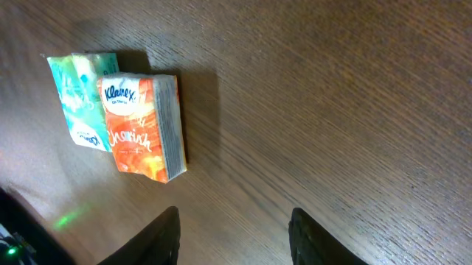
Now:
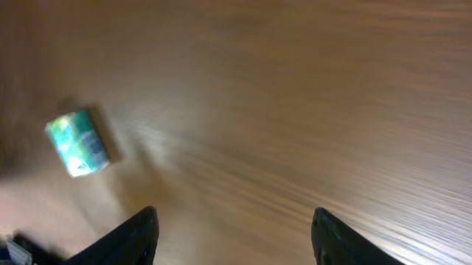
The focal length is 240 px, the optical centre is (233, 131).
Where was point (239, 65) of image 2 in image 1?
[454, 104]
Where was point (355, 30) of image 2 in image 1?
out of view
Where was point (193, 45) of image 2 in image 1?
[379, 32]
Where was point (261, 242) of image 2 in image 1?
out of view
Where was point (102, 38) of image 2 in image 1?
out of view
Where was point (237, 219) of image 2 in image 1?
out of view
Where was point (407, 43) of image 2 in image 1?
out of view
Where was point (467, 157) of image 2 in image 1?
out of view
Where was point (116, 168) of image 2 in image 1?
hidden
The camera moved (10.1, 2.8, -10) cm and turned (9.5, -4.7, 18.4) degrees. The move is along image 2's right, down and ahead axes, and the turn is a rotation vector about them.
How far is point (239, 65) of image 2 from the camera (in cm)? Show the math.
Same point in image 1: (454, 104)
Lens distortion: small
With the camera's turn undone = (454, 104) rotated by (-9.5, 4.7, -18.4) degrees = (470, 68)
Shift in x = 470 - 239 = 231 px
Pixels from centre = 470 - 233 = 237 px
Depth = (focal length * move right - pixels from centre * move ahead) / shift = (240 * 10.1 - 237 * (-10)) / 231 = (2424 - (-2370)) / 231 = 4794 / 231 = 20.8 cm
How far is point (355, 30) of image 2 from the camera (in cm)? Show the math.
Same point in image 1: out of view, so can't triangulate
Depth: about 16.4 cm
